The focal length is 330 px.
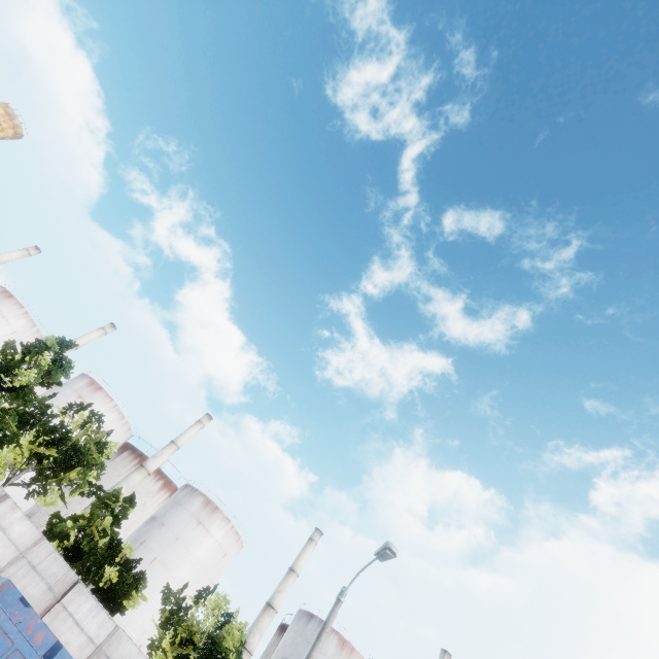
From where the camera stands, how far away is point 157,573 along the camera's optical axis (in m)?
39.5

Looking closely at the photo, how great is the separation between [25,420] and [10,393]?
2.94m

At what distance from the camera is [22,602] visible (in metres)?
13.4

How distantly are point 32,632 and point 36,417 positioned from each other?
13766 mm

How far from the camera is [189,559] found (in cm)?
4169

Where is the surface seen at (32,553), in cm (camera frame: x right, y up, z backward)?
(-1462, -1102, -1622)

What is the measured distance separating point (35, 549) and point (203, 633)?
1164cm

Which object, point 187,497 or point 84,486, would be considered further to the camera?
point 187,497

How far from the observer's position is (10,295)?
5300 cm

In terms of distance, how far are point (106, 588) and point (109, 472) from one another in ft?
236

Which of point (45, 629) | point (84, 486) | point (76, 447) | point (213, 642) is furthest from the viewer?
point (76, 447)

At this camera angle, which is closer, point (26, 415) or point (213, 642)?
point (213, 642)

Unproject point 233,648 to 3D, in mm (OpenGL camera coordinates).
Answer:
(-5387, -17833, -18438)

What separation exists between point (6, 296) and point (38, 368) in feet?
141

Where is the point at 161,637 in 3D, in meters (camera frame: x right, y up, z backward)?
(-9.36, -17.15, -18.33)

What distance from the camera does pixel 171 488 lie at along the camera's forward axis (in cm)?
7756

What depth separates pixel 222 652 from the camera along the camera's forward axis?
19359 millimetres

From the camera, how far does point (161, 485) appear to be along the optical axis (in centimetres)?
7706

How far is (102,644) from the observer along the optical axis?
15164 millimetres

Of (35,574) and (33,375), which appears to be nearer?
(35,574)

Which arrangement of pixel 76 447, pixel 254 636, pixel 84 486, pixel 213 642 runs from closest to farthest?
pixel 213 642 < pixel 84 486 < pixel 76 447 < pixel 254 636

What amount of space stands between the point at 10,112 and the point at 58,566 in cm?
10463

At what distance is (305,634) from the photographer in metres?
43.5
